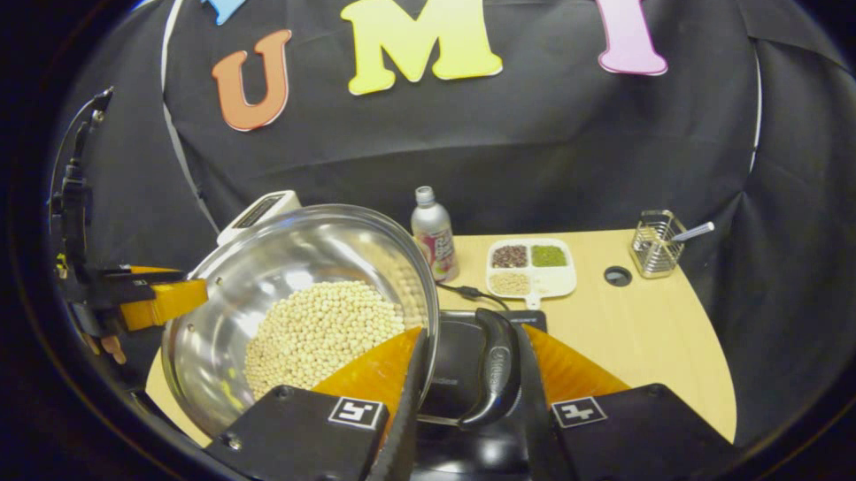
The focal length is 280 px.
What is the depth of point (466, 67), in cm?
54.8
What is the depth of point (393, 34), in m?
0.509
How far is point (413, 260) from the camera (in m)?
0.179
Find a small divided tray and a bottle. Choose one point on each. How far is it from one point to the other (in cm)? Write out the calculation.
Small divided tray: at (552, 280), depth ≈ 46.6 cm
Bottle: at (430, 214), depth ≈ 44.7 cm
Offset in the image plane ≈ 24.3 cm
Depth offset = 46.6 − 44.7 = 1.9 cm
Total distance = √(offset in the image plane² + depth offset²) = √(24.3² + 1.9²) = 24.4 cm
